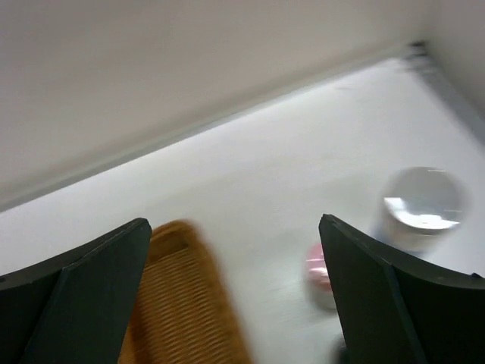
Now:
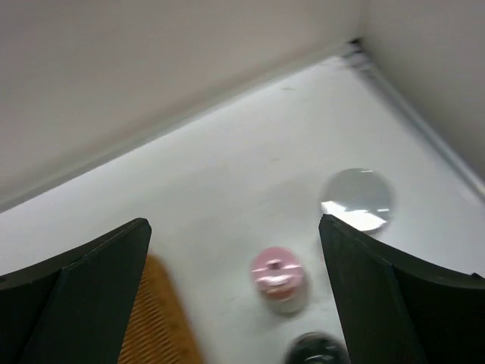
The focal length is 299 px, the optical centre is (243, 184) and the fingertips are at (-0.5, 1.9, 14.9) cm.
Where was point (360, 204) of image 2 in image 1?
[425, 202]
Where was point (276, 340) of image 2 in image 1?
[320, 335]
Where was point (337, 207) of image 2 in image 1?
[402, 204]
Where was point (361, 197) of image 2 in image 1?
[426, 196]
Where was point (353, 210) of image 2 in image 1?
[417, 208]
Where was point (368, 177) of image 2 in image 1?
[436, 177]
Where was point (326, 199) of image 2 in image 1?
[389, 195]
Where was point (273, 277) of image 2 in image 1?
[323, 268]
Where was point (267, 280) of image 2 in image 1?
[320, 270]
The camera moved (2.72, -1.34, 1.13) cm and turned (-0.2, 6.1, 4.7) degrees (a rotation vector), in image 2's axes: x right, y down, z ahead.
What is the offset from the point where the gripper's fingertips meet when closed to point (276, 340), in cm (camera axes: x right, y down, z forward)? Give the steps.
Same point in image 1: (320, 335)
Lens distortion: small
With the camera's turn undone = (320, 335) rotated by (0.2, -6.1, -4.7) degrees = (298, 325)
Disparity in x = 298 - 276 = 22 px
Pixels from centre = 298 - 243 = 55 px
Depth = (focal length * move right - pixels from centre * move ahead) / disparity = (299 * 2.72 - 55 * 1.13) / 22 = (813.28 - 62.15) / 22 = 751.13 / 22 = 34.1 cm
Right of the camera ≈ 3.8 cm
Down from the camera ≈ 18.0 cm
Offset = (right, down, depth) - fingertips = (3.8, 18.0, 34.1) - (-0.5, 1.9, 14.9) = (4.3, 16.1, 19.2) cm
Between the fingers? no
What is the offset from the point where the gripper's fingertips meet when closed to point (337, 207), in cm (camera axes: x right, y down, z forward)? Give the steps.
Same point in image 1: (402, 204)
Lens distortion: small
With the camera's turn undone = (402, 204) rotated by (0.2, -6.1, -4.7) degrees = (364, 191)
Disparity in x = 364 - 337 = 27 px
Pixels from centre = 364 - 243 = 121 px
Depth = (focal length * move right - pixels from centre * move ahead) / disparity = (299 * 2.72 - 121 * 1.13) / 27 = (813.28 - 136.73) / 27 = 676.55 / 27 = 25.1 cm
Right of the camera = (x - centre x) * depth / focal length = (337 - 243) * 25.1 / 299 = 7.9 cm
Down from the camera = (y - centre y) * depth / focal length = (207 - 184) * 25.1 / 299 = 1.9 cm
Offset = (right, down, depth) - fingertips = (7.9, 1.9, 25.1) - (-0.5, 1.9, 14.9) = (8.4, 0.0, 10.2) cm
Between the fingers? no
